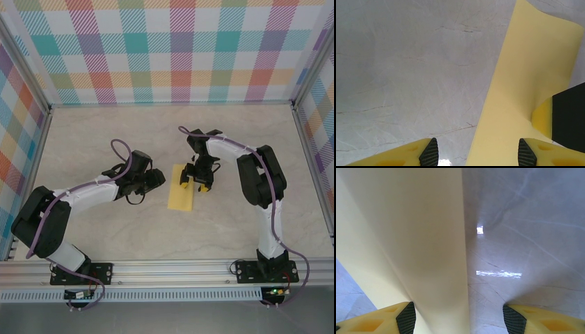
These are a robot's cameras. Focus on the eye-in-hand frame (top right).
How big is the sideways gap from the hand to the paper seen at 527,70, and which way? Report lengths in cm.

right by 5.2 cm

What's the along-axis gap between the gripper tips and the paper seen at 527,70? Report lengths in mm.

110 mm

